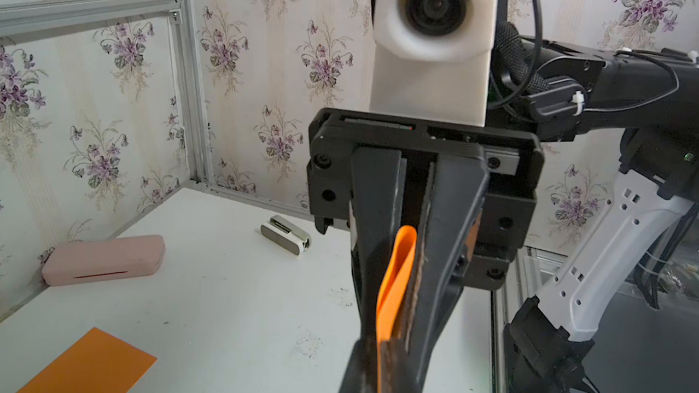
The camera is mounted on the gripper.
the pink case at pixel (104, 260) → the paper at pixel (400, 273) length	0.715m.
